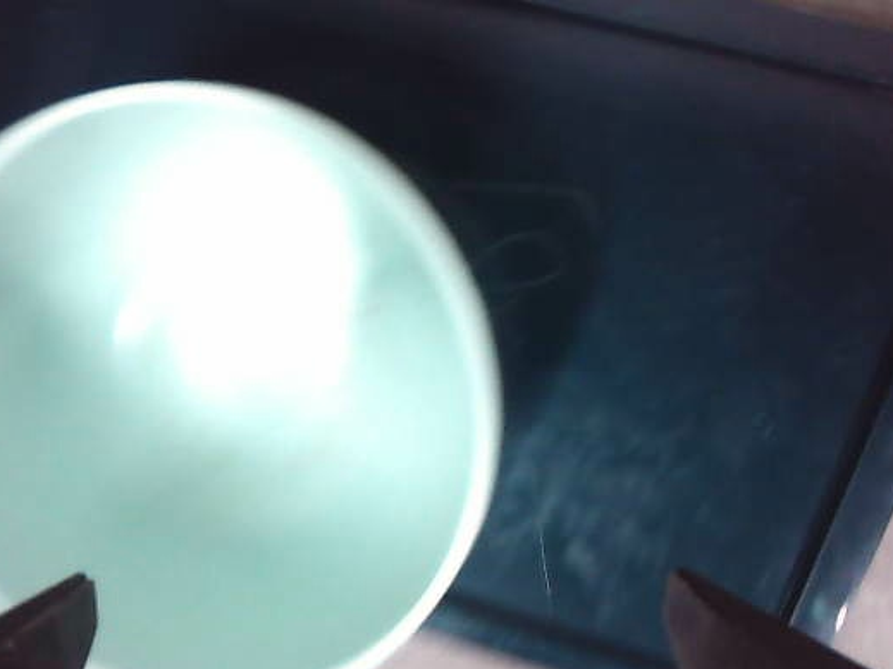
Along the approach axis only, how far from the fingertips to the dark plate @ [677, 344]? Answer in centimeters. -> approx. 7.3cm
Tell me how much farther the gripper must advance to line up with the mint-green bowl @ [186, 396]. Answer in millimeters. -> approx. 90mm
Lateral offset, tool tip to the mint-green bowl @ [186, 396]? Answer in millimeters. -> left by 52mm
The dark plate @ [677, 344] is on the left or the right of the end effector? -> right
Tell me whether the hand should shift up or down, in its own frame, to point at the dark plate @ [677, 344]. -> up
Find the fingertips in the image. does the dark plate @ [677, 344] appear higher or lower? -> higher
